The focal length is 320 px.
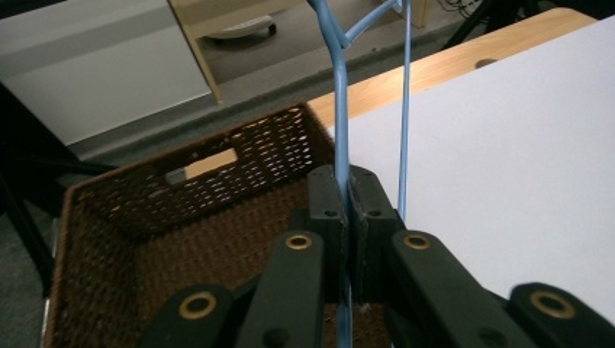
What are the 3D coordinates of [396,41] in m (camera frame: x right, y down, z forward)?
(0.463, -0.692, 1.632)

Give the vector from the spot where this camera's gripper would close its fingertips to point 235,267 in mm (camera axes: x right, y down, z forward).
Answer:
(-92, 99, 246)

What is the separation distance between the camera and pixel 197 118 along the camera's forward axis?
1448 millimetres

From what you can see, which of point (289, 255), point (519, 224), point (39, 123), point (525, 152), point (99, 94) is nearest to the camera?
point (289, 255)

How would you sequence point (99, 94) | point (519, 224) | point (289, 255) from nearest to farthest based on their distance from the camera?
point (289, 255)
point (519, 224)
point (99, 94)

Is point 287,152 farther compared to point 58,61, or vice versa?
point 58,61

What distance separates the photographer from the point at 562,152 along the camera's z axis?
0.398 m

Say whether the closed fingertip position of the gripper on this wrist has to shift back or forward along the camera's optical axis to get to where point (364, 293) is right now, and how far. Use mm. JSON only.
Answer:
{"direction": "back", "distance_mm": 31}

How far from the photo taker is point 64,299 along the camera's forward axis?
251 mm

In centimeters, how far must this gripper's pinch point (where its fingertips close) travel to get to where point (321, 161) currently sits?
25.8

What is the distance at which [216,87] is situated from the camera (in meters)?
1.452

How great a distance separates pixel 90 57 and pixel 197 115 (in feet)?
1.491

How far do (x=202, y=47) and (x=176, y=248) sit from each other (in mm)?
1724

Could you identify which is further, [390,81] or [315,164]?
[390,81]

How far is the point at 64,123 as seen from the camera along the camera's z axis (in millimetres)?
1261

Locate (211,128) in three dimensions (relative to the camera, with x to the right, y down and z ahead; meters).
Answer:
(-0.429, -0.204, 1.396)

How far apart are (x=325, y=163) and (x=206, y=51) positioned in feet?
5.580

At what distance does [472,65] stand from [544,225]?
319 millimetres

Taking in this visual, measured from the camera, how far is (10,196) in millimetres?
1034

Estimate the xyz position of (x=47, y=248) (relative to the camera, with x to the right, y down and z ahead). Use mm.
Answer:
(-911, 260, 1091)

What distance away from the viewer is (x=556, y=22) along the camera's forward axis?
588mm

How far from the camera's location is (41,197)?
114.8 cm

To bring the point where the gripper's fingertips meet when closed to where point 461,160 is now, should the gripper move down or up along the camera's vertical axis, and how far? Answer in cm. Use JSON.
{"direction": "up", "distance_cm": 2.6}

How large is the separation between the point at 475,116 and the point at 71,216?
50.8cm

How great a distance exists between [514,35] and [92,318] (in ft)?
2.483

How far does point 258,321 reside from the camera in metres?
0.051

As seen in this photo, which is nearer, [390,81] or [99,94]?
[390,81]
